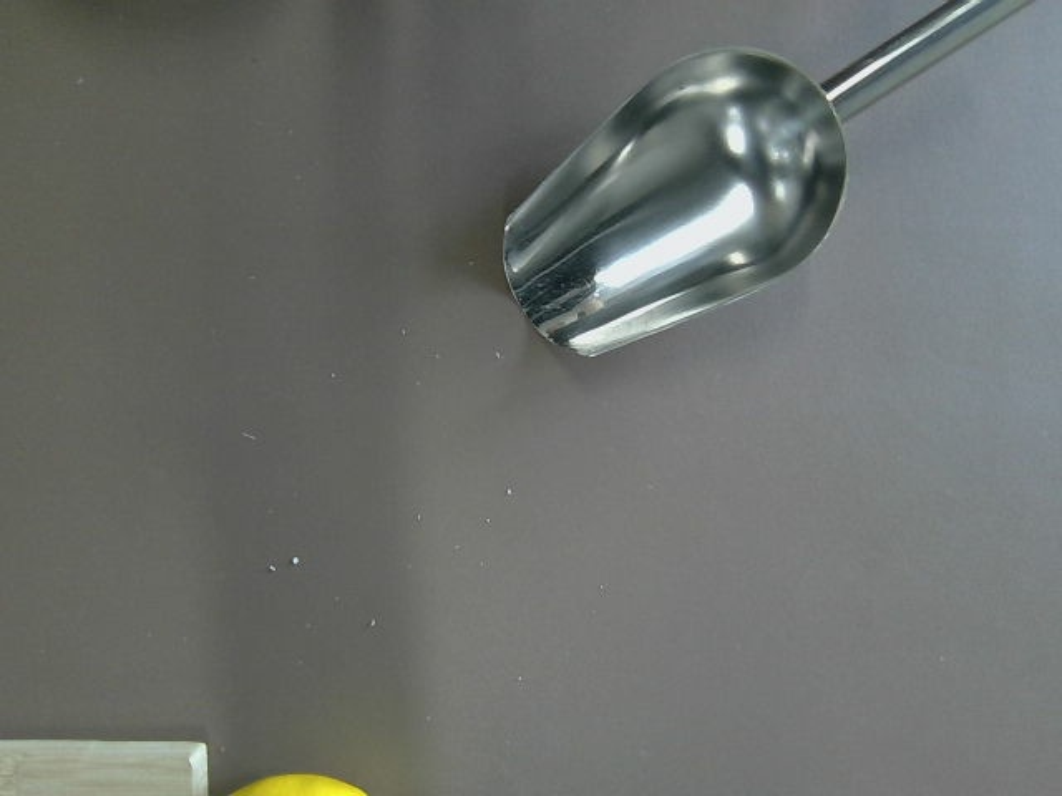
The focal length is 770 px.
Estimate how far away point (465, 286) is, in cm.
34.8
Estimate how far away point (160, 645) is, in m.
0.349
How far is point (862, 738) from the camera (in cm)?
35.9
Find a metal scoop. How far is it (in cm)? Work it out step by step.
Location: (681, 199)
Edge pixels: (683, 60), (834, 218)
Apparent size = √((834 - 683)² + (218 - 60)²) = 219 px
Physical size ≈ 8.8 cm
Distance from the camera = focal length × physical size / apparent size = 770 × 8.8 / 219 = 30.9 cm
